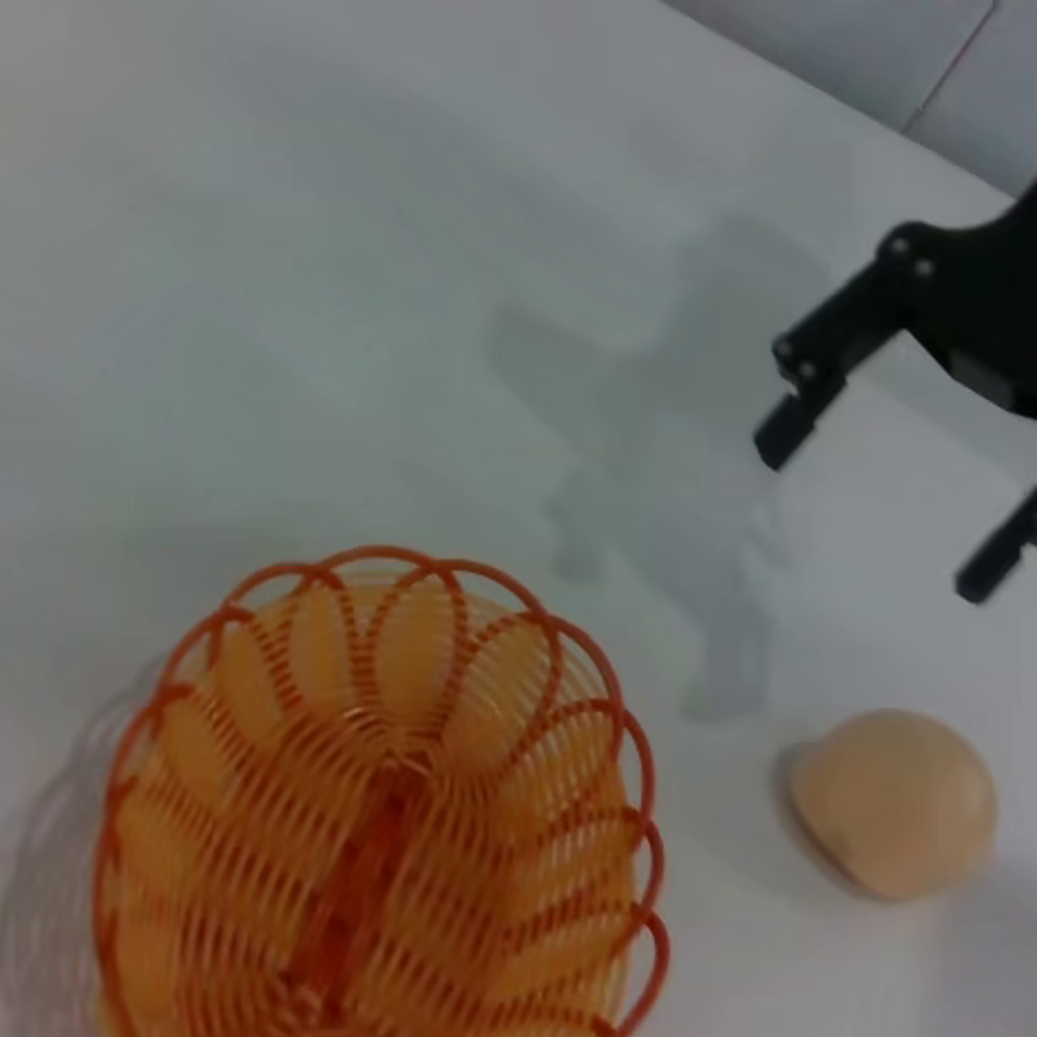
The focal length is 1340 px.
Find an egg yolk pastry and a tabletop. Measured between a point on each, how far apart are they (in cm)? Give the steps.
Egg yolk pastry: pixel (896, 803), depth ~ 39.3 cm
Tabletop: pixel (91, 266), depth ~ 48.6 cm
Gap in the image plane ~ 30.5 cm
Depth gap = 48.6 - 39.3 = 9.3 cm
Total distance = sqrt(gap in the image plane**2 + depth gap**2) = sqrt(30.5**2 + 9.3**2) = 31.9 cm
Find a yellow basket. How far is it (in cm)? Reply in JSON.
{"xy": [376, 841], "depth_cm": 34.7}
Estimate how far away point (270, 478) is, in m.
0.447
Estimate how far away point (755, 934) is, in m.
0.392
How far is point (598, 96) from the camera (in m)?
0.700
